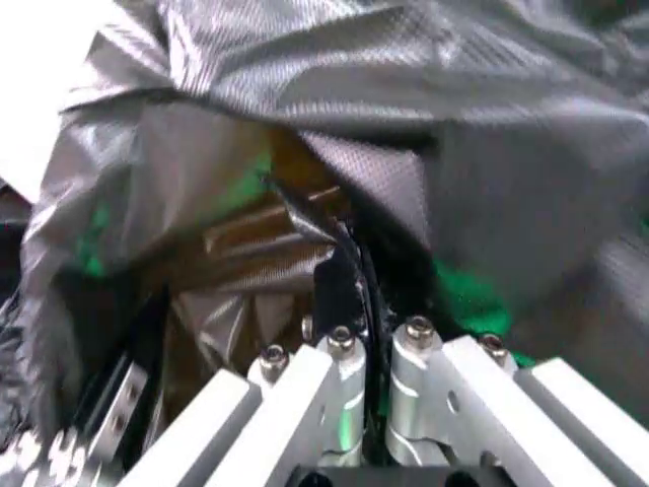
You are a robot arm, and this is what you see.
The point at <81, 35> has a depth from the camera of 0.393 meters.
